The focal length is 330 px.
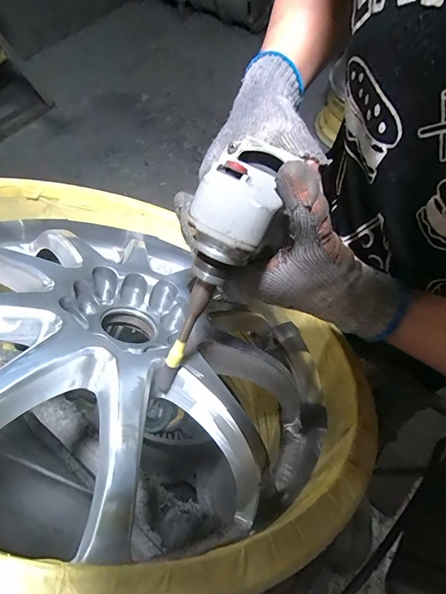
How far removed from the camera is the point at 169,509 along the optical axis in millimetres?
365

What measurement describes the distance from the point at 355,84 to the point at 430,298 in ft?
0.576

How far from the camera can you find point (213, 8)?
1.895m

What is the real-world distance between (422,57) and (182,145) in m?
1.627

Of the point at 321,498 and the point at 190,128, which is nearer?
the point at 321,498

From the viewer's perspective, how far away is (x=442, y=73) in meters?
0.205

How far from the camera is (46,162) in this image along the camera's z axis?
150.0 cm

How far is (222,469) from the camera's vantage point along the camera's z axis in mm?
748

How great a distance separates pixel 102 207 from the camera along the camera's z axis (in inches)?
19.09

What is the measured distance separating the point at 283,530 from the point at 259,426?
0.274 m

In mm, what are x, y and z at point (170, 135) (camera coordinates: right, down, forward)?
(-269, -811, 1701)

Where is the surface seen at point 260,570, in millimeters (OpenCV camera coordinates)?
(18, 135, 154)

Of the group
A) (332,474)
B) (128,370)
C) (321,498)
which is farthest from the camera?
(128,370)

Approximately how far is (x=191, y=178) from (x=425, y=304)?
144.9 centimetres

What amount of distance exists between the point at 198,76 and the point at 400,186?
1.953m

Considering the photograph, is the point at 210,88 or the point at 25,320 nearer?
the point at 25,320

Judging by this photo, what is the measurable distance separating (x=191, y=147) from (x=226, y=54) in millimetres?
644

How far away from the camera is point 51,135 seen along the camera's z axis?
1.604 metres

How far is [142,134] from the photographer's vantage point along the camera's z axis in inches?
66.77

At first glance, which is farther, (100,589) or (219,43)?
(219,43)

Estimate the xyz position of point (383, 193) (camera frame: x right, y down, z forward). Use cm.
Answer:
(12.9, -8.3, 27.7)

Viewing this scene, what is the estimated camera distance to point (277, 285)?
9.95 inches

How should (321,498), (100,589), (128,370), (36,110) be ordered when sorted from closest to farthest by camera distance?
(100,589) → (321,498) → (128,370) → (36,110)
